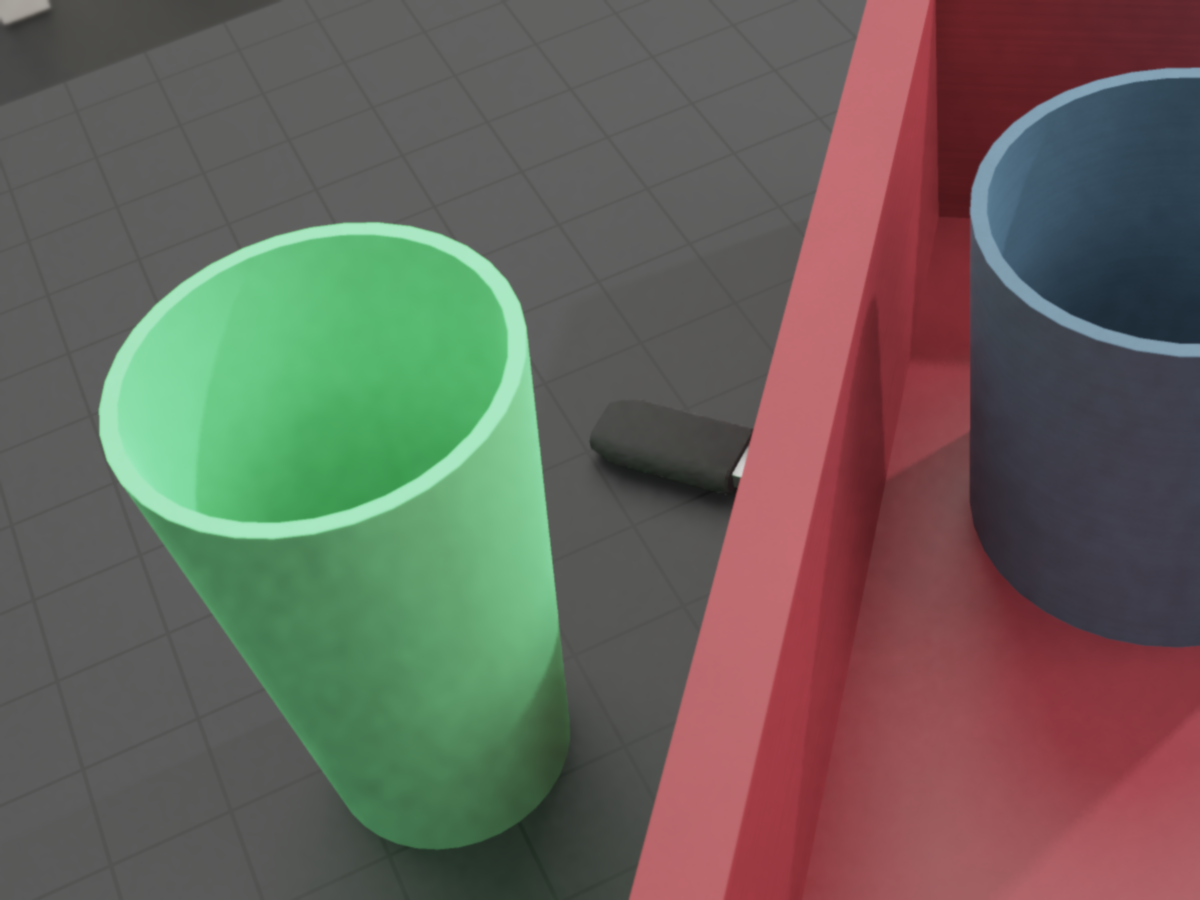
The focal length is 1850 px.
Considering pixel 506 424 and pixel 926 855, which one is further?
pixel 926 855

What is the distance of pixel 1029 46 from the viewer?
42.6 cm

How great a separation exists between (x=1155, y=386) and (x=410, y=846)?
171 mm

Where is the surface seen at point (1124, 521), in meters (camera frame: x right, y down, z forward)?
(0.099, 0.014, 0.350)

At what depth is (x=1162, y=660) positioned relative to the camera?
373mm

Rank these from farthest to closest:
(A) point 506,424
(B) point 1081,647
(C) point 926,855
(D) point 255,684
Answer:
(D) point 255,684 → (B) point 1081,647 → (C) point 926,855 → (A) point 506,424

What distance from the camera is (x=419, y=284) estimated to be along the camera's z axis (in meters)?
0.331

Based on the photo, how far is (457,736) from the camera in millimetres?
339

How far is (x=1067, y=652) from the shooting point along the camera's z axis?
14.87 inches

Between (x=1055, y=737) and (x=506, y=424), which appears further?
(x=1055, y=737)

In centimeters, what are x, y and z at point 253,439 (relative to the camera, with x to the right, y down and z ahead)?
(-6.5, -0.2, 34.6)

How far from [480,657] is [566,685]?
72mm

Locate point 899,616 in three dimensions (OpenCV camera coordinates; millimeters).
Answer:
(63, 35, 390)

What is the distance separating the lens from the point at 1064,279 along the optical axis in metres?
0.399

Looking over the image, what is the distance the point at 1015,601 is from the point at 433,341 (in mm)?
138

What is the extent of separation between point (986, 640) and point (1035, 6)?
145mm

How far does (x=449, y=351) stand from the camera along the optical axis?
33.9cm

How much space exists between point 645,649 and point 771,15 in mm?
228

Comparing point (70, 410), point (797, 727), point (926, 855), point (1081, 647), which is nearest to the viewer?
point (797, 727)

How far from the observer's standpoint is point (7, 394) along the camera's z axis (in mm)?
482

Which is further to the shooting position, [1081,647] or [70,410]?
[70,410]

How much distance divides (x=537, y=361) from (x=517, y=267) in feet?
0.119

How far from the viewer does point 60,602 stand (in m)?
0.431
